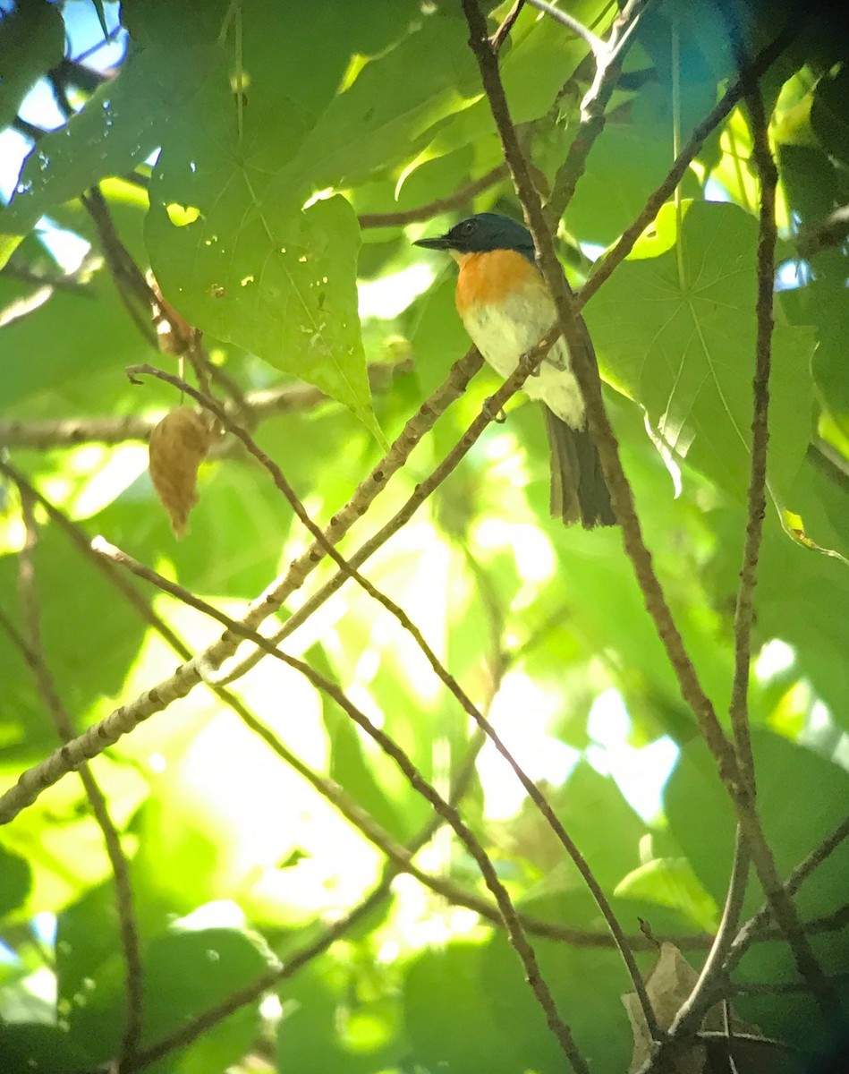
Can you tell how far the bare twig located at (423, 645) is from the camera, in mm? Estimated at 501 mm.
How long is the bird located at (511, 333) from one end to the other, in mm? It comes to about 151 mm.
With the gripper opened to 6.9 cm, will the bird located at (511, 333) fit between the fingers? Yes.
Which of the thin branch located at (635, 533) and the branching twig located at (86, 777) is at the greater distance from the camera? The branching twig, I'd say.
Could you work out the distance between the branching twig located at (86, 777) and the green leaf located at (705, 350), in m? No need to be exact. It comes to 0.30 m.
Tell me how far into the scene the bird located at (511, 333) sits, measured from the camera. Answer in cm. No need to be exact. Maybe 62 cm.
